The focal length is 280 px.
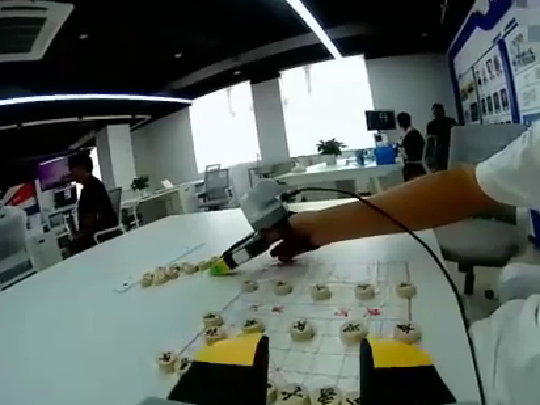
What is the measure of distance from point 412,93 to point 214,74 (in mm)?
3465

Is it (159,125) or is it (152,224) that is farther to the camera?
(159,125)

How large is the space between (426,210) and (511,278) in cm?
24.7

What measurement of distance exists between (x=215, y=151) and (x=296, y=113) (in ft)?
6.396

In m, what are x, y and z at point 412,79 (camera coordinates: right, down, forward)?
(2.382, -2.182, 4.031)

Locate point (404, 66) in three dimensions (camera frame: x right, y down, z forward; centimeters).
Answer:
(226.1, -243.6, 404.7)

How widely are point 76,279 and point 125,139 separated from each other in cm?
646.7

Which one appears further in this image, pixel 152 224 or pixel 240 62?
pixel 240 62

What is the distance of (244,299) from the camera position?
1.314 feet

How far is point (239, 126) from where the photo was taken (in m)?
5.556

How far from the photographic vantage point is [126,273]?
607mm

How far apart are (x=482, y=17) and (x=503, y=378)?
134.18 inches

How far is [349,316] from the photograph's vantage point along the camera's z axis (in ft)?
0.994

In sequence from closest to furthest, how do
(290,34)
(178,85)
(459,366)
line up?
(459,366) → (290,34) → (178,85)

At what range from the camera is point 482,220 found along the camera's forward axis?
41.47 inches

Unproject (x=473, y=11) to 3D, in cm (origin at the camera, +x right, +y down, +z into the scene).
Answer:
(222.1, -228.7, 197.8)

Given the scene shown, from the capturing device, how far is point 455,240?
0.950m

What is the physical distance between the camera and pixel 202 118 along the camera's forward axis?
19.217 feet

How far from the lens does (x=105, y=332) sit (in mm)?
342

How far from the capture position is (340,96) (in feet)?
15.054

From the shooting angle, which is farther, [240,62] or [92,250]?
[240,62]

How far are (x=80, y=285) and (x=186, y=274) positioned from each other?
0.318m

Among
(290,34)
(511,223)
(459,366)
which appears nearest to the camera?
(459,366)
